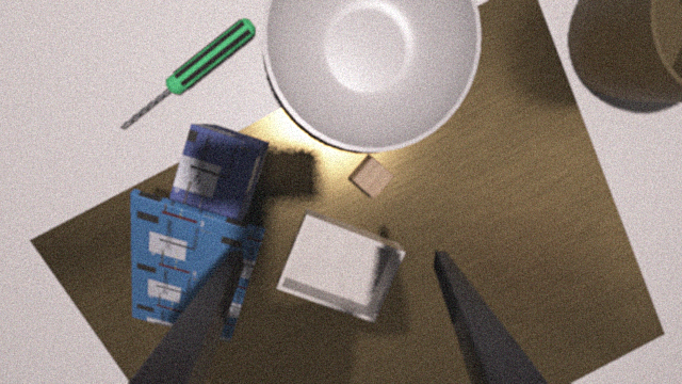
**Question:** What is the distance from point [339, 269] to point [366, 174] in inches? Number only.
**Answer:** 3.4

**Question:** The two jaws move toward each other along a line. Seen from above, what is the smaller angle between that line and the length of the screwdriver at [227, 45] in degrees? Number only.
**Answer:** 38

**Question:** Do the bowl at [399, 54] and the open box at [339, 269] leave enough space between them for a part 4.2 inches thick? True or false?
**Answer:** false

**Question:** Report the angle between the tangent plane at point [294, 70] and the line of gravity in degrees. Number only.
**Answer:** 45

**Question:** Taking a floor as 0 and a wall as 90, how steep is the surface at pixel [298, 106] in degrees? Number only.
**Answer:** 61

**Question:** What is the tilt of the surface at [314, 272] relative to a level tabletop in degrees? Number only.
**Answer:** 0

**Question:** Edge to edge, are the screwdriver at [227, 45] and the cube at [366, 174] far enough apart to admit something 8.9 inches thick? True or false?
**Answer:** false

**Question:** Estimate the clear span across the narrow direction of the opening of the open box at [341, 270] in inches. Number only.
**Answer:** 2.2

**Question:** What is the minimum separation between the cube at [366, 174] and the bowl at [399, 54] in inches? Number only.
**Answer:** 0.5

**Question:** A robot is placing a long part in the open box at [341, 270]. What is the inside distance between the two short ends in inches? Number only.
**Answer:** 3.0

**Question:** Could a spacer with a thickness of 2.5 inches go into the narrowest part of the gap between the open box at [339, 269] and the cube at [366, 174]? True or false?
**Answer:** false

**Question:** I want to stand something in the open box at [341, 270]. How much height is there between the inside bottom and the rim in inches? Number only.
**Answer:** 0.8

